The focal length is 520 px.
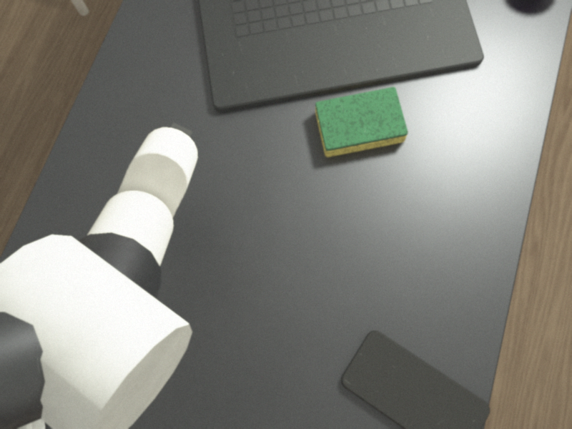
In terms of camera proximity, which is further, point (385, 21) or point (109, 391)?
point (385, 21)

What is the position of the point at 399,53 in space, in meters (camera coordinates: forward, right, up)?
(0.671, 0.146, 0.207)

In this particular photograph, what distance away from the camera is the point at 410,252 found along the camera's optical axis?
61.0cm

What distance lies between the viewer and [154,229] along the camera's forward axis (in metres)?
0.41

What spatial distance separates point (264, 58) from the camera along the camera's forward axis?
681mm

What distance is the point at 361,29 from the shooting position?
0.69 meters

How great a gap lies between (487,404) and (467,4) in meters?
0.50

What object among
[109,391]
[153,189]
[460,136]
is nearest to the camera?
[109,391]

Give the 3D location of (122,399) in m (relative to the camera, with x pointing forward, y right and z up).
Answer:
(0.293, -0.092, -0.104)

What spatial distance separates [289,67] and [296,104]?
0.05 meters

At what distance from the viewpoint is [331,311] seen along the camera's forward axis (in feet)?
1.95

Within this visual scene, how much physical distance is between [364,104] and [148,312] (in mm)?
424

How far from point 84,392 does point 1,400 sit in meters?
0.04

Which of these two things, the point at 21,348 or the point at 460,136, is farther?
the point at 460,136

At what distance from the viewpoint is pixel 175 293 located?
0.61m

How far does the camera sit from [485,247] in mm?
606

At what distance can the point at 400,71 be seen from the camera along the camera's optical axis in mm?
664

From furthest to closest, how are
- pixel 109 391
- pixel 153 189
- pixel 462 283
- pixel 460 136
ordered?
pixel 460 136 → pixel 462 283 → pixel 153 189 → pixel 109 391

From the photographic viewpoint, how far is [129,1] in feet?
2.41

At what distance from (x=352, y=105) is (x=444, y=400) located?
1.161 ft

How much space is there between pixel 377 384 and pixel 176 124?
0.35 m

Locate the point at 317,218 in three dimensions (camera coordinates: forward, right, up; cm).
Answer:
(62.8, 3.8, -0.5)

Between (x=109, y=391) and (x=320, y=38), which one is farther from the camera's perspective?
(x=320, y=38)
